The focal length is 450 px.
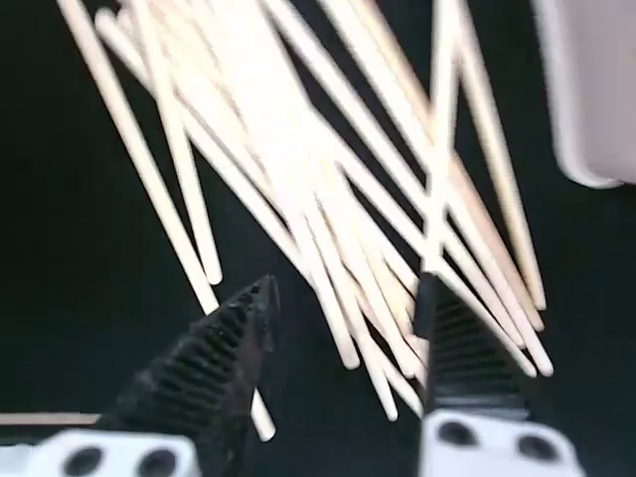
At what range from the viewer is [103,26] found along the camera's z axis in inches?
5.55

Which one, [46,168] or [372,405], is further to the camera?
[372,405]

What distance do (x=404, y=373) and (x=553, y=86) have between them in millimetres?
122

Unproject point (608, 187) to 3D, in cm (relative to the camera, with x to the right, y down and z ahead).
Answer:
(11.7, -1.8, 17.8)

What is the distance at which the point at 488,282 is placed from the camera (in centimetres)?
18.2

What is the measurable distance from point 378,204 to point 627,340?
133mm

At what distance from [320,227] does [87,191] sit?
8.1cm

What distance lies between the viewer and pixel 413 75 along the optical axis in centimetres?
15.7

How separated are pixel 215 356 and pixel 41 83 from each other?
10.8 cm

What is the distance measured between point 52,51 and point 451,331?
144mm

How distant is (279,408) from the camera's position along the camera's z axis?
0.605ft

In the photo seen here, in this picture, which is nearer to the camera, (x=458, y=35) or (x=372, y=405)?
(x=458, y=35)

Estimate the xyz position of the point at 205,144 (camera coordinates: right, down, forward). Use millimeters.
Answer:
(-37, -30, 154)

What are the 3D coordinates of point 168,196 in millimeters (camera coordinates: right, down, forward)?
(-50, -13, 157)

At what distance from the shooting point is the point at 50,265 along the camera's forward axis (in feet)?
0.519

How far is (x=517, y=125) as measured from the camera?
168 mm

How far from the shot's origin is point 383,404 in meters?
0.190

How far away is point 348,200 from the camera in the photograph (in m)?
0.164

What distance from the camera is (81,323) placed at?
0.165 meters

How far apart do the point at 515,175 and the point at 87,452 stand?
162 millimetres
